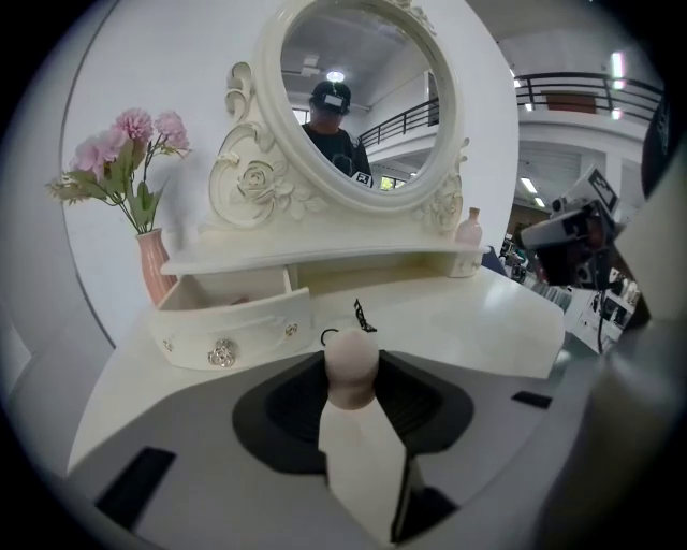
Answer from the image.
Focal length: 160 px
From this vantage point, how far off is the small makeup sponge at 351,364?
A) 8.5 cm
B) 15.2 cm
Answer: A) 8.5 cm
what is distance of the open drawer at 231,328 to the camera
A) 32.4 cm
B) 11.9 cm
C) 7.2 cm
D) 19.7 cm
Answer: B) 11.9 cm
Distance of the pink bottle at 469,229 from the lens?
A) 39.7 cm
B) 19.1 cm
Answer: A) 39.7 cm
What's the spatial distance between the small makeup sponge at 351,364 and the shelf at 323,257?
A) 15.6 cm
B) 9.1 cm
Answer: A) 15.6 cm
